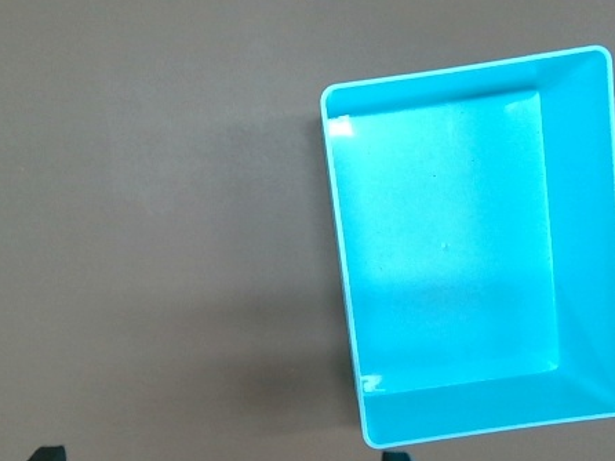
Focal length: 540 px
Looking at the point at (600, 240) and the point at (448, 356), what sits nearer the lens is the point at (600, 240).
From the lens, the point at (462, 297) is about 57.0 cm away.
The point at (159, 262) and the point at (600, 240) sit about 42.0 cm from each other.
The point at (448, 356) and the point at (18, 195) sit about 48.2 cm from each other.
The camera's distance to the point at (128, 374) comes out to 55.1 cm.
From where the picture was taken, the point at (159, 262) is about 54.7 cm away.
